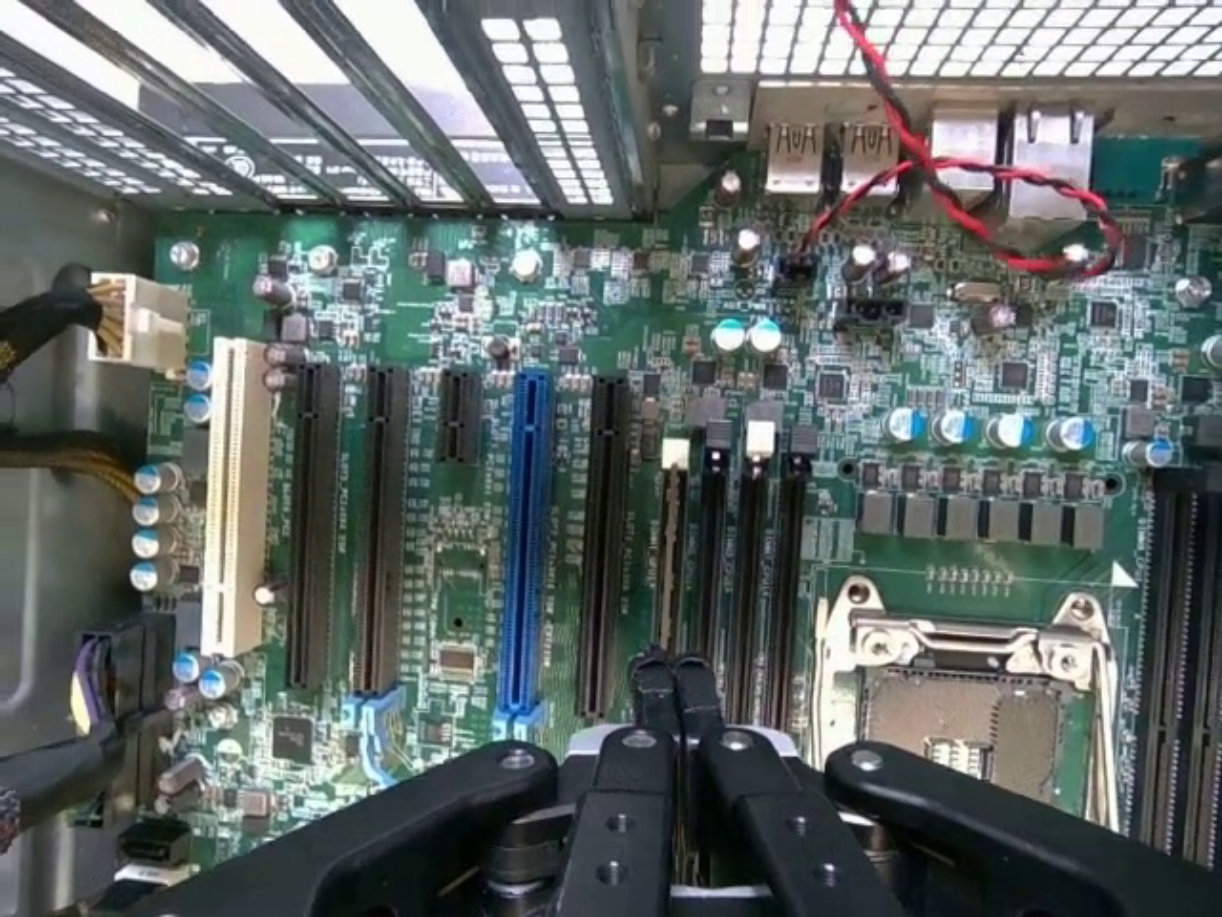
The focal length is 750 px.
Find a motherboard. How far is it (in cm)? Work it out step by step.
Position in the image: (489, 457)
Edges: (144, 525), (1149, 485)
Size in the image = √((1149 − 144)² + (525 − 485)²) = 1006 px
Actual size ≈ 27.2 cm
Distance = focal length × actual size ÷ size in the image = 750 × 27.2 ÷ 1006 = 20.3 cm
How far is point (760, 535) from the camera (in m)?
0.196
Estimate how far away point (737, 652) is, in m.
0.197
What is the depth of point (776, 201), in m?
0.191
